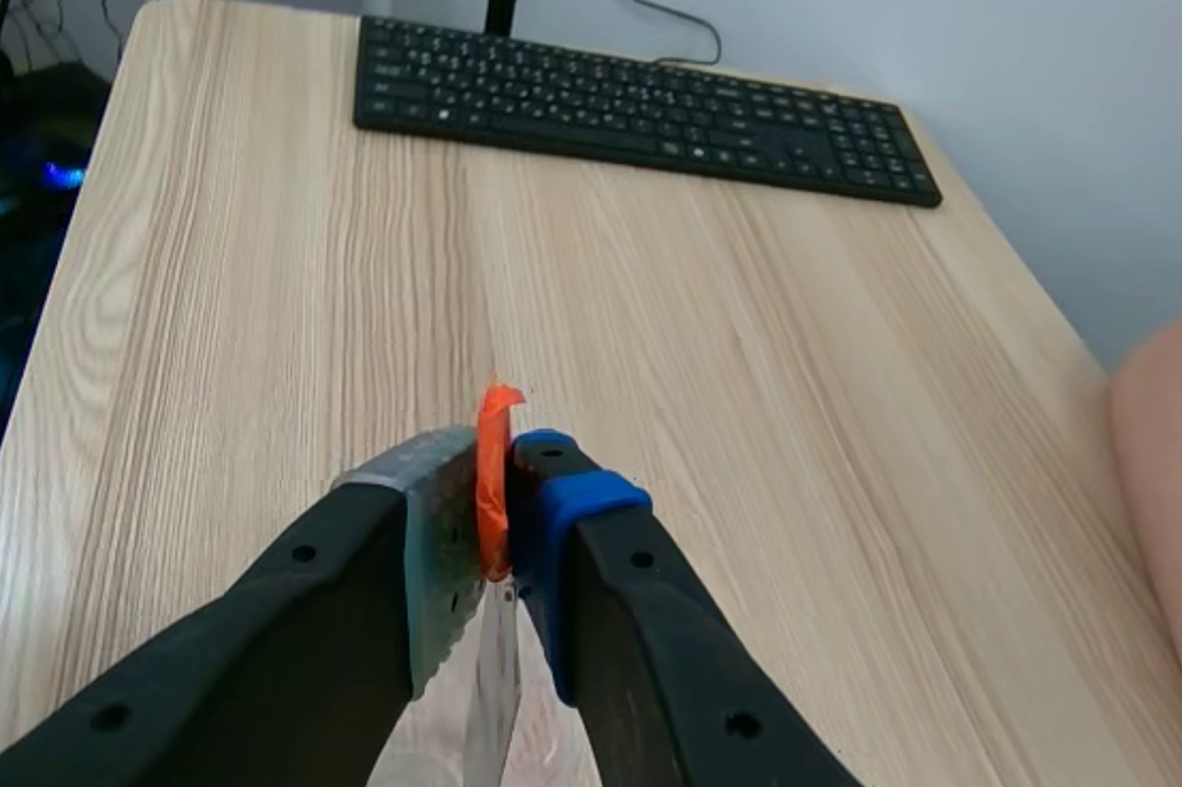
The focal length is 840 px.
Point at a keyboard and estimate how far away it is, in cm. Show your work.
Location: (639, 107)
Edges: (357, 71), (921, 152)
Size in pixels = sqrt((921 - 357)**2 + (152 - 71)**2) = 570 px
Real size ~ 40.9 cm
Depth = focal length * real size / size in pixels = 840 * 40.9 / 570 = 60.3 cm
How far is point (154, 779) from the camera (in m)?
0.06
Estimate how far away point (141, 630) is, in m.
0.29
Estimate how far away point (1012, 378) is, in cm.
49.4
